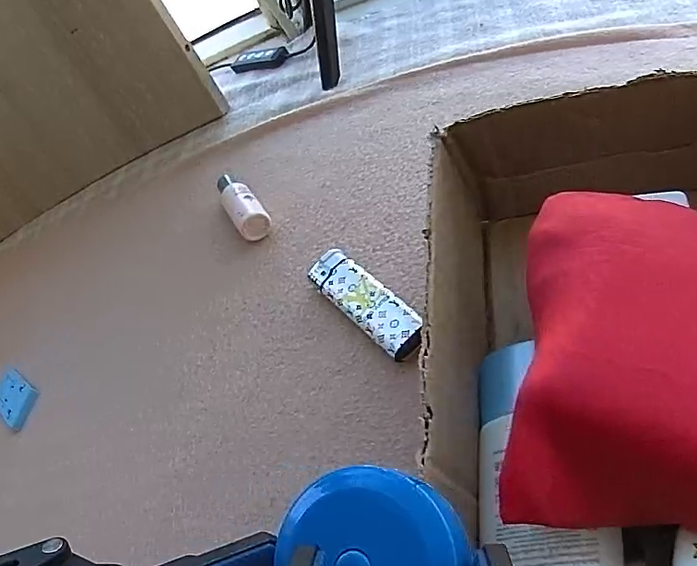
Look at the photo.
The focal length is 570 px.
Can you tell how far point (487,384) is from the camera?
~202mm
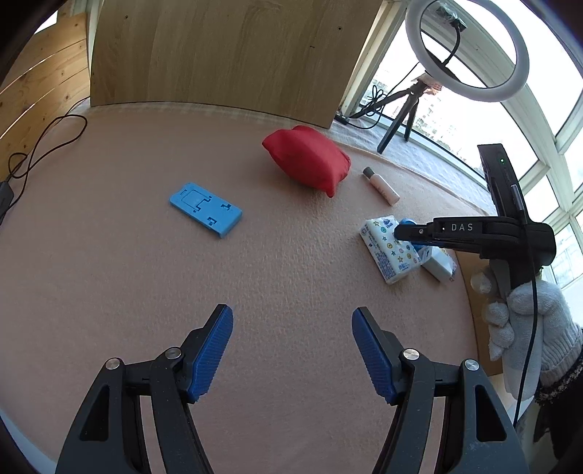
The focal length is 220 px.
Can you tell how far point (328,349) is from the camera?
~184mm
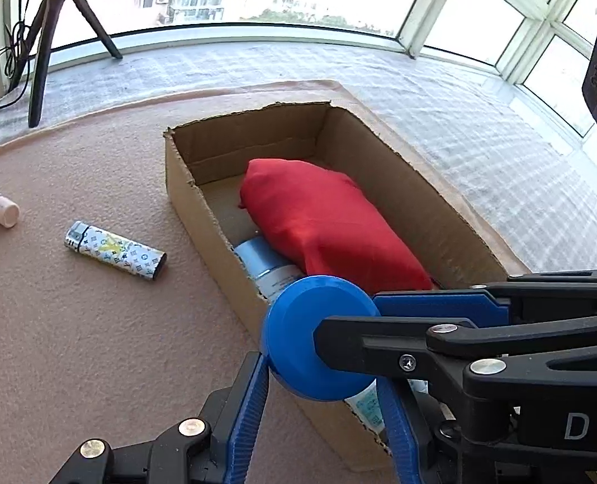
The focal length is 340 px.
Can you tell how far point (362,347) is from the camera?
~96mm
